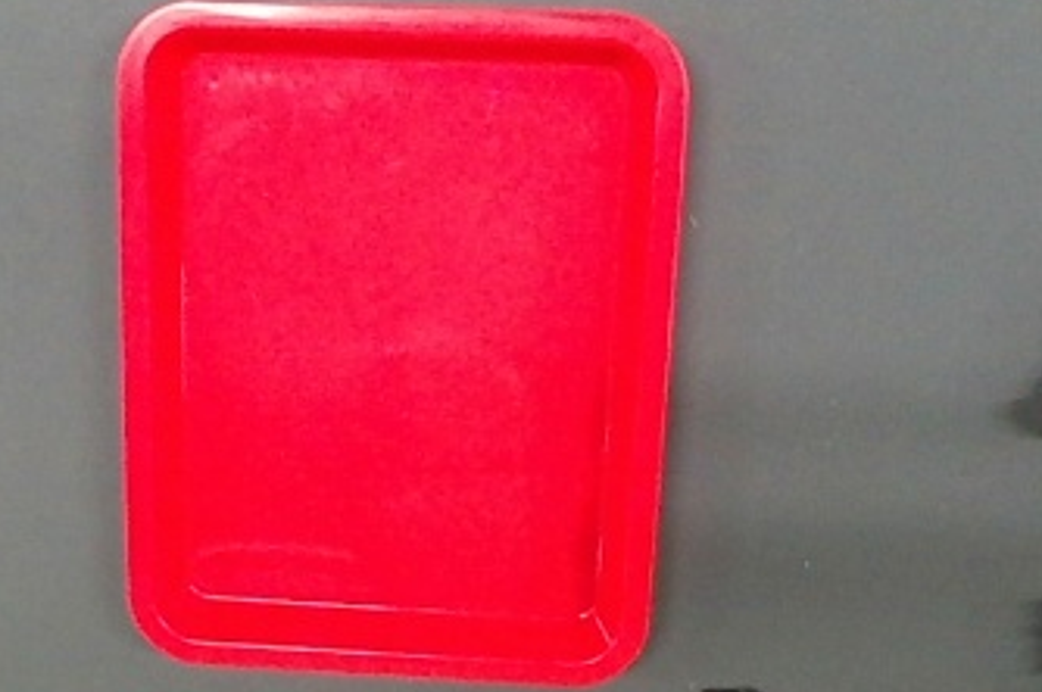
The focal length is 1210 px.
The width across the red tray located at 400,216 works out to 26 cm.
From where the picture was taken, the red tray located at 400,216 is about 60 cm away.
